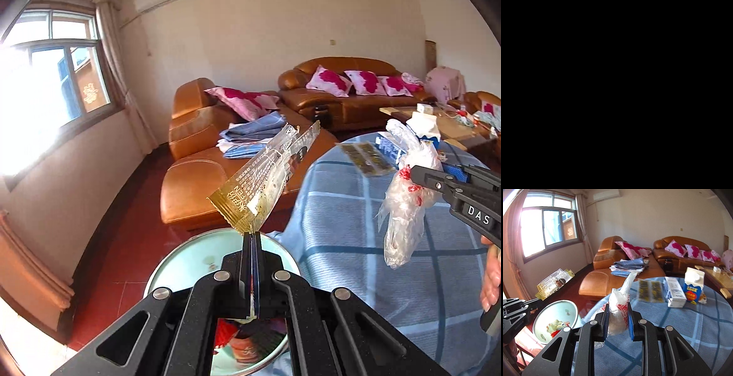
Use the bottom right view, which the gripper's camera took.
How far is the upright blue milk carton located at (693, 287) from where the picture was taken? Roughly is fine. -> 21 cm.
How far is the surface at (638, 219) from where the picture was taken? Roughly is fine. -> 200 cm.
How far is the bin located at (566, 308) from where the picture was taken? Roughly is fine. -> 35 cm.
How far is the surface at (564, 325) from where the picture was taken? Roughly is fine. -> 27 cm.
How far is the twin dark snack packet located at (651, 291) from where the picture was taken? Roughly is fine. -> 31 cm.
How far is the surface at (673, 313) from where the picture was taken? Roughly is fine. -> 22 cm.
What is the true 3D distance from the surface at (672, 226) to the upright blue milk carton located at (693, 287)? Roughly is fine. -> 269 cm.
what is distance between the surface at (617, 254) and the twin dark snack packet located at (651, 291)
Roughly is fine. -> 110 cm.
